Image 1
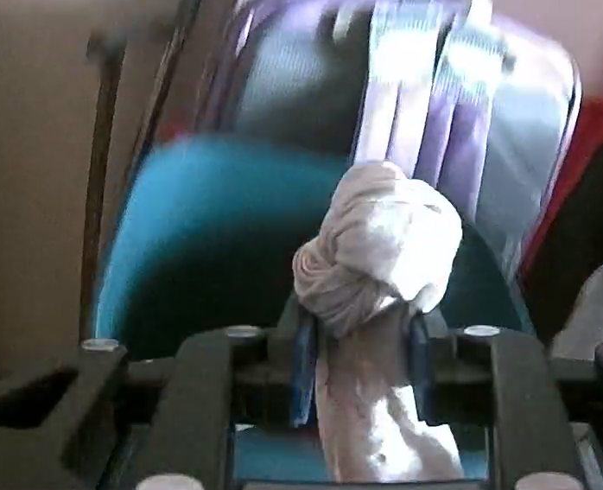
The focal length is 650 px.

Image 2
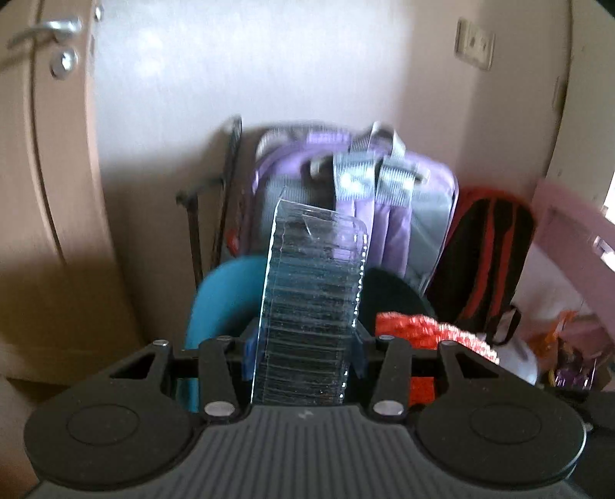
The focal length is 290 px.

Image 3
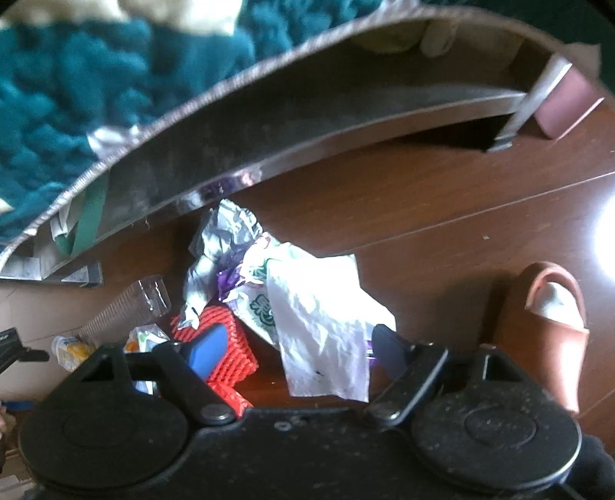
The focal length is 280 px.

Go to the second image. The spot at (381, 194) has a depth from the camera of 322 millimetres.
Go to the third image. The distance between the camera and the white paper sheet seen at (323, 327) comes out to 243 millimetres.
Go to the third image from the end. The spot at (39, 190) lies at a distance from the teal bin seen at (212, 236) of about 397 millimetres.
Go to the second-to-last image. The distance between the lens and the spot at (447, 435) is 48 millimetres.
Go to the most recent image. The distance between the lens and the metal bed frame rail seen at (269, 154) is 188 millimetres.
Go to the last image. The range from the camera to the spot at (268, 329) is 275 millimetres.
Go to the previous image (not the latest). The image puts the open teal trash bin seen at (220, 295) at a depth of 276 millimetres.
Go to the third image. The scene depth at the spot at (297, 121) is 180 millimetres.
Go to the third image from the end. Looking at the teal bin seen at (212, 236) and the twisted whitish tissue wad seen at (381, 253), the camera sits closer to the twisted whitish tissue wad.
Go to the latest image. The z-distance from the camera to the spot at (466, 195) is 245 millimetres.
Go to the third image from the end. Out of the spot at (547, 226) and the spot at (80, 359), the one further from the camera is the spot at (547, 226).
